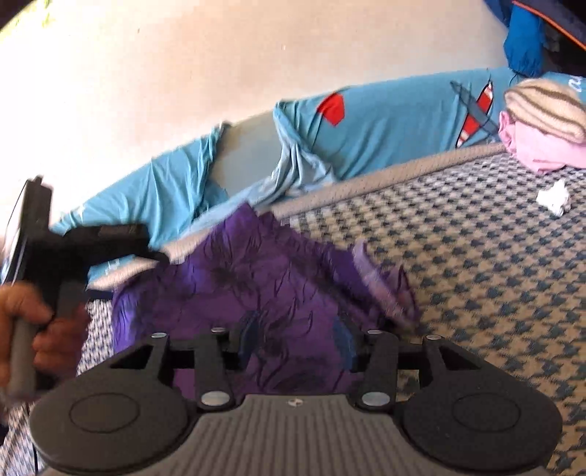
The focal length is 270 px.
The checked mattress at (476, 275) sits 8.3 in from the camera.
The z-distance from the camera to the surface at (109, 121) is 17.0 in.
When the surface at (468, 175) and the purple garment at (256, 286) are compared by camera distance, the farther is the surface at (468, 175).
Taking depth into account, the checked mattress at (476, 275) and the purple garment at (256, 286) are 8.1 in apart.
Depth-wise, of the surface at (148, 114) and the surface at (170, 271), the nearer is the surface at (170, 271).
Looking through the camera, the surface at (289, 96) is about 18.1 in away.
